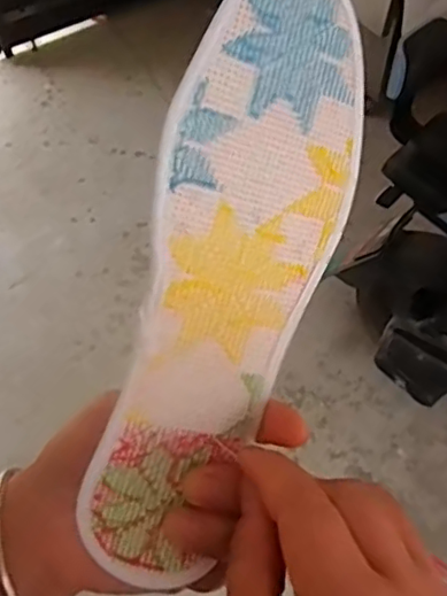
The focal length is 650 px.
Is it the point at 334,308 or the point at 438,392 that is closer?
the point at 438,392

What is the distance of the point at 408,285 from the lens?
4.354 feet

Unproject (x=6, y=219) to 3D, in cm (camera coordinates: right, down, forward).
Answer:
(-58.2, -21.1, 174.5)

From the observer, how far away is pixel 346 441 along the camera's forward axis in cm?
146.7

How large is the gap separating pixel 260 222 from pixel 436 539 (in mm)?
1314

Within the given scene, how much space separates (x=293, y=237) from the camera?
258 millimetres

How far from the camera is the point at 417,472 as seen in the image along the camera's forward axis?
1.436 meters

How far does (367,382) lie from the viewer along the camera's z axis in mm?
1533

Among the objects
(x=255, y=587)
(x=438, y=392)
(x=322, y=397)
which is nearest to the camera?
(x=255, y=587)

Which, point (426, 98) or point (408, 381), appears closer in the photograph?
point (408, 381)

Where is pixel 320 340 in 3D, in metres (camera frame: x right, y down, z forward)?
(0.234, 0.102, 1.579)

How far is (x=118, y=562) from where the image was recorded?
271mm

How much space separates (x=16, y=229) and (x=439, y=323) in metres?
1.098

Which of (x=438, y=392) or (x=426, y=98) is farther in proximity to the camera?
(x=426, y=98)

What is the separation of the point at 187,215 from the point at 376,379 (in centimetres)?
136.5

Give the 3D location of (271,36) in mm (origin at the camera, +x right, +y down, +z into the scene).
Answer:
(18, -97, 232)

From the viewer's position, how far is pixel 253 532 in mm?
240

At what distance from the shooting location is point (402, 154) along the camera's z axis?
1.127 metres

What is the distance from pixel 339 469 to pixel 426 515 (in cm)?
19.9

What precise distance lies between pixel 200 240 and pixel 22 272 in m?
1.517

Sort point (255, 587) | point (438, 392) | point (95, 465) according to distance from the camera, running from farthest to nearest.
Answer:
point (438, 392), point (95, 465), point (255, 587)

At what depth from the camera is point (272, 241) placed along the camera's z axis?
256 mm

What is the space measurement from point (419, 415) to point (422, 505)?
203mm
